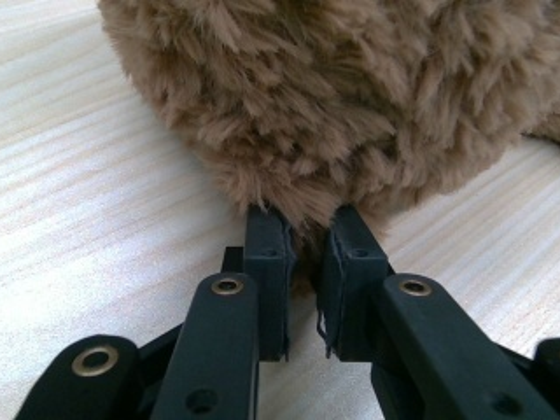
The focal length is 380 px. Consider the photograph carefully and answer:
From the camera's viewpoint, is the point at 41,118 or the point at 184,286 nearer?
the point at 184,286

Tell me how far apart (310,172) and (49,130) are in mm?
98

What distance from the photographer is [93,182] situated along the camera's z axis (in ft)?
0.39

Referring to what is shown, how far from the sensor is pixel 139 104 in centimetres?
14.0

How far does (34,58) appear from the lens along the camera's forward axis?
5.71 inches

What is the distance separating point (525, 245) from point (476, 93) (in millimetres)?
76

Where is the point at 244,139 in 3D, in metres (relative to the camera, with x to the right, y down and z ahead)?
(-0.008, -0.016, 0.084)

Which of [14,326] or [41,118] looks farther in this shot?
[41,118]

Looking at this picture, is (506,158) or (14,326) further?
(506,158)

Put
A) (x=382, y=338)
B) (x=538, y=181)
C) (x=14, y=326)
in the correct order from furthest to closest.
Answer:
(x=538, y=181) > (x=14, y=326) > (x=382, y=338)

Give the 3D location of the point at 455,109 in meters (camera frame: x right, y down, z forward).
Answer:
(0.037, -0.021, 0.082)

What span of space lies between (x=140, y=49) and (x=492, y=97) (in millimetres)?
74

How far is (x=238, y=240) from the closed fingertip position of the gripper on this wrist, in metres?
0.02

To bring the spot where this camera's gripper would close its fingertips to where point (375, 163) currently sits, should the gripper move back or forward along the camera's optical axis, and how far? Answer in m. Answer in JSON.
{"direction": "back", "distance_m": 0.027}

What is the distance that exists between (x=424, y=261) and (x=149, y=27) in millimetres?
101

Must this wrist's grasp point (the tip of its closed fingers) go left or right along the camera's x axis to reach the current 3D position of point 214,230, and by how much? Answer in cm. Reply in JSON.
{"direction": "left", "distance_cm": 2.6}

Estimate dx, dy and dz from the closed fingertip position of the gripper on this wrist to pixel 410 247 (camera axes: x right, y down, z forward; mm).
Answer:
(37, 5, 10)

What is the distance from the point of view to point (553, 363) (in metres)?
0.06

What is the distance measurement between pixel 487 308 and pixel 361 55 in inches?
3.46

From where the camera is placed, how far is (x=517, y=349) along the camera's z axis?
111 mm

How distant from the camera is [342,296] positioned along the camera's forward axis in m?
0.08

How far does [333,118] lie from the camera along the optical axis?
0.08 metres

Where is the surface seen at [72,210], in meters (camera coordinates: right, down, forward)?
(-0.064, 0.000, 0.113)

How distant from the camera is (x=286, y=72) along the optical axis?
0.07 metres

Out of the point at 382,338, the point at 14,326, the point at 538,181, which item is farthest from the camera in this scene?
the point at 538,181

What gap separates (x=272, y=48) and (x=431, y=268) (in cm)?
8.5

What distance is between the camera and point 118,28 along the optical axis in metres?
0.08
